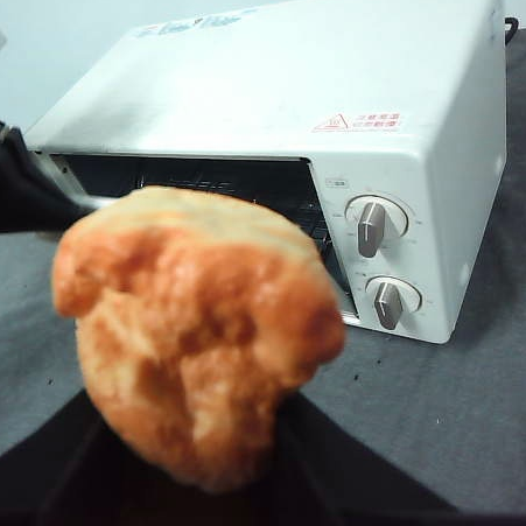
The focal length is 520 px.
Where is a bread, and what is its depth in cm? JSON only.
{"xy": [197, 293], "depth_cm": 7.7}
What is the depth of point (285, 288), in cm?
7.8
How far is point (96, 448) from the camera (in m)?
0.086
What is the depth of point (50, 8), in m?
1.009
